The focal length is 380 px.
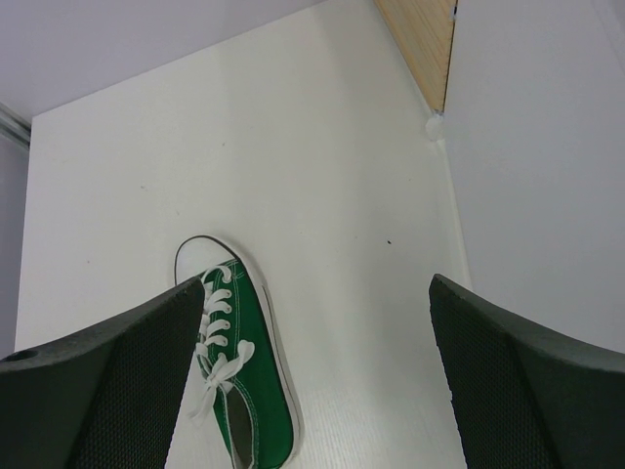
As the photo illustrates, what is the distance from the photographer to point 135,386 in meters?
0.095

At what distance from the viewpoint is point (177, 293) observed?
0.124m

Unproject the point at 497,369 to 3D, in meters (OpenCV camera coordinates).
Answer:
(0.043, 0.032, 0.091)

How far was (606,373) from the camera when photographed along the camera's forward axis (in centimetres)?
5.6

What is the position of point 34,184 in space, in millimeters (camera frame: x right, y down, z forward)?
(-437, -80, 583)

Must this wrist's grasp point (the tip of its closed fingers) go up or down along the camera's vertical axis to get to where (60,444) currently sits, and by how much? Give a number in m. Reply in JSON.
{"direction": "down", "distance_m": 0.020}

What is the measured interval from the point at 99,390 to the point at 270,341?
0.321 meters

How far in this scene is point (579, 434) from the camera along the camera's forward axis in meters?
0.064

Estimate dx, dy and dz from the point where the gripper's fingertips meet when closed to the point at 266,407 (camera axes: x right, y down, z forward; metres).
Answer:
(-0.046, 0.137, 0.195)

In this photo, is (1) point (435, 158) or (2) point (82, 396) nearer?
(2) point (82, 396)

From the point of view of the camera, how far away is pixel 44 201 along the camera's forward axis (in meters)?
0.566

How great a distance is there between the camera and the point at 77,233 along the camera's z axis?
53.0 cm

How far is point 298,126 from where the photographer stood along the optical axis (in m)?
0.517

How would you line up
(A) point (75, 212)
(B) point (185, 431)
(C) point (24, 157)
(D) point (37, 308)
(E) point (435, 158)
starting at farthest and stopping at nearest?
(C) point (24, 157) > (A) point (75, 212) > (D) point (37, 308) > (E) point (435, 158) > (B) point (185, 431)

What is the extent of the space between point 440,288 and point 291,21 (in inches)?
23.13

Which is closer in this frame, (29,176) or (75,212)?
(75,212)

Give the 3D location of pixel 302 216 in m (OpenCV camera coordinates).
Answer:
(-0.019, -0.024, 0.465)

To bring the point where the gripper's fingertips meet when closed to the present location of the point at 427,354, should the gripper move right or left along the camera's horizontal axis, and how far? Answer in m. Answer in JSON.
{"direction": "right", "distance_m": 0.109}

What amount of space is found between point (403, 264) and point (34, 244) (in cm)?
51.1

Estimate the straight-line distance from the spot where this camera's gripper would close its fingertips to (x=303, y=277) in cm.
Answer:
28.8

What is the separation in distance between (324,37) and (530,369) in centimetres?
58.8

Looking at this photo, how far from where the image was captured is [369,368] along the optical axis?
0.385 metres

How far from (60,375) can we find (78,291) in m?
0.504

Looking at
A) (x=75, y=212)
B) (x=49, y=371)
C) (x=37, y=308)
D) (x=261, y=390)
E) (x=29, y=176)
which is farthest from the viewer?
(x=29, y=176)

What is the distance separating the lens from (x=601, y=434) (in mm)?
61

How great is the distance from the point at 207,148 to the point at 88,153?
204 millimetres

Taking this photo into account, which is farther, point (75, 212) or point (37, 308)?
point (75, 212)
